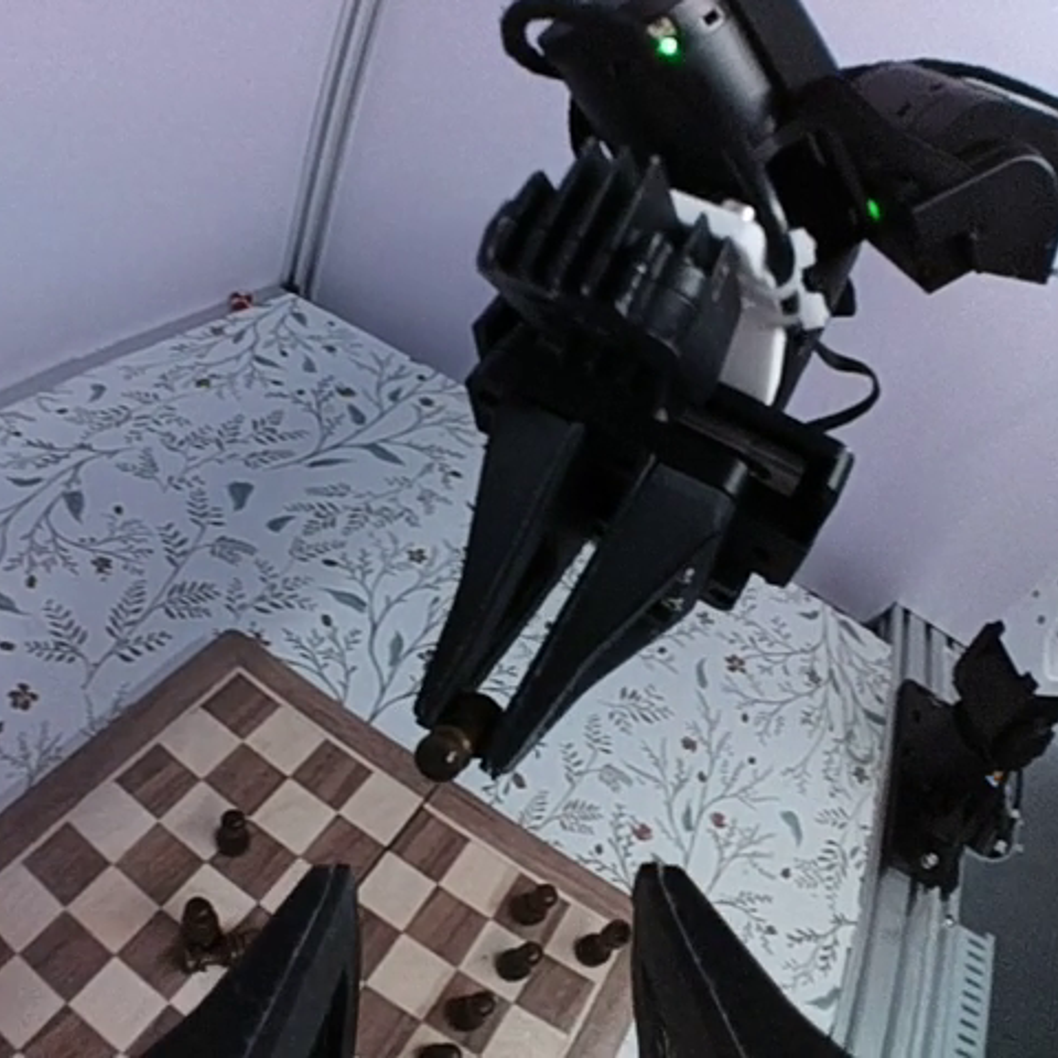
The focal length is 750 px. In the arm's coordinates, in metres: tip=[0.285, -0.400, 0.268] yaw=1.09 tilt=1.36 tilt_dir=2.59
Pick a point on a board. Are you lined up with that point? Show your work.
Board: pixel (31, 948)
Spot straight below the gripper: below the picture
Offset right in the picture ≈ -0.125 m
Offset up in the picture ≈ 0.032 m
Picture right, in the arm's axes = (cos(yaw), sin(yaw)) = (cos(1.09), sin(1.09)) = (0.462, 0.887)
Picture up, in the arm's axes = (-sin(yaw), cos(yaw)) = (-0.887, 0.462)
Move = offset right × picture right + offset up × picture up = -0.125 × (0.462, 0.887) + 0.032 × (-0.887, 0.462) = (-0.086, -0.096) m
Goal = tip + move = (0.285, -0.400) + (-0.086, -0.096) = (0.199, -0.496) m
Length of the move = √((-0.086)² + (-0.096)²) = 0.129 m
Lined up (within 0.02 m)? 0.129 ≥ 0.02, so no
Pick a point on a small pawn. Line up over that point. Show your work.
Small pawn: pixel (232, 838)
Spot straight below the gripper: below the picture
Offset right in the picture ≈ -0.049 m
Offset up in the picture ≈ 0.101 m
Picture right, in the arm's axes = (cos(yaw), sin(yaw)) = (cos(1.09), sin(1.09)) = (0.462, 0.887)
Picture up, in the arm's axes = (-sin(yaw), cos(yaw)) = (-0.887, 0.462)
Move = offset right × picture right + offset up × picture up = -0.049 × (0.462, 0.887) + 0.101 × (-0.887, 0.462) = (-0.112, 0.003) m
Goal = tip + move = (0.285, -0.400) + (-0.112, 0.003) = (0.173, -0.397) m
Length of the move = √((-0.112)² + 0.003²) = 0.112 m
Lined up before the move (within 0.02 m)? 0.112 ≥ 0.02, so no
